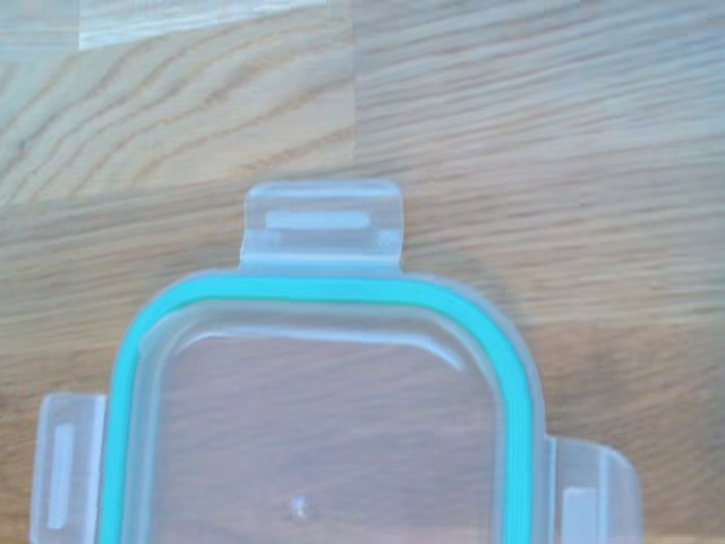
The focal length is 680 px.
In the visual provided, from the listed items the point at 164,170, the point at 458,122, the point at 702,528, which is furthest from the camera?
the point at 164,170

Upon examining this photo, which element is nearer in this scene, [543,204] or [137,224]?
[543,204]

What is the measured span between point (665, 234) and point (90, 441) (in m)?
0.181

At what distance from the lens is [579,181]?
184mm

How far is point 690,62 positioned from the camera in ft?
0.586

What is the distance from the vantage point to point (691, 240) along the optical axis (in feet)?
0.573

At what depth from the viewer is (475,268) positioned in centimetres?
18.9

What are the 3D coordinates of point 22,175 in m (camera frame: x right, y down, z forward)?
(-0.121, -0.035, 0.237)

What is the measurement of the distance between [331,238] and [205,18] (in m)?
0.086

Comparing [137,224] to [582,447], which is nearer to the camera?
[582,447]

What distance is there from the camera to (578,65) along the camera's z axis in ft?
0.612

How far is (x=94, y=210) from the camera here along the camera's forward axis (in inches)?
8.94

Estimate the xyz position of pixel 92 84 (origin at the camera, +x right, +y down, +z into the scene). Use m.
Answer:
(-0.095, -0.065, 0.232)

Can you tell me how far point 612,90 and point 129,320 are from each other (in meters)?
0.160

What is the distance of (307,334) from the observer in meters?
0.198

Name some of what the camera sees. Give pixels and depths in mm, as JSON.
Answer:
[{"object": "lid", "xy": [323, 419], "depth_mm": 194}]

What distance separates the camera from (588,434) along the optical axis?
0.177 m

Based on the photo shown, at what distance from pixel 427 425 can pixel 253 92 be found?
0.378 feet
